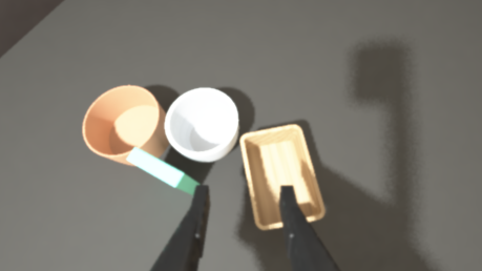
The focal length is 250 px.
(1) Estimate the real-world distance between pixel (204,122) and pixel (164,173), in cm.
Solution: 8 centimeters
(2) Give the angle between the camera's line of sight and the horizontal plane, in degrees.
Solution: 70 deg
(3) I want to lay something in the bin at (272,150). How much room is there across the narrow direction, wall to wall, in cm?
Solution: 4 centimeters
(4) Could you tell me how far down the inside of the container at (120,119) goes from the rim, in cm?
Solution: 4 centimeters
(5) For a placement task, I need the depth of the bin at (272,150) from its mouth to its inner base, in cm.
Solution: 3 centimeters
